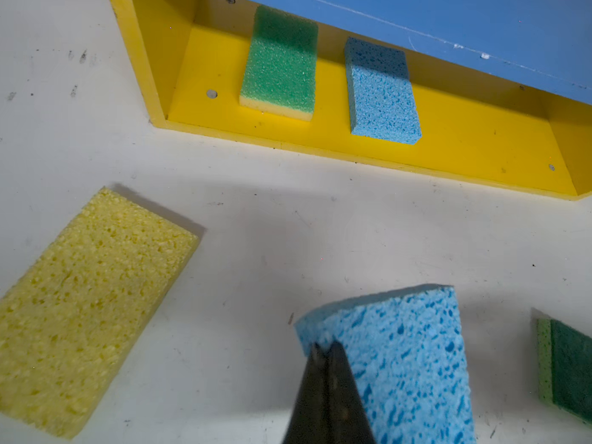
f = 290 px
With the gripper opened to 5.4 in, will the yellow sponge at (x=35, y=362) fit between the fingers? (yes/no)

Yes.

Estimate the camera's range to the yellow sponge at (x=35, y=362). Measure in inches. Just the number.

6.3

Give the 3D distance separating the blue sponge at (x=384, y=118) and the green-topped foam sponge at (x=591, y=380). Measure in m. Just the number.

0.299

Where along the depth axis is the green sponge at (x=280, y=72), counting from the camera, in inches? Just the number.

10.9

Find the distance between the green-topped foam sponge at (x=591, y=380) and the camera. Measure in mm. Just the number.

262

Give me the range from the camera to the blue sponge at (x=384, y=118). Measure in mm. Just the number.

300

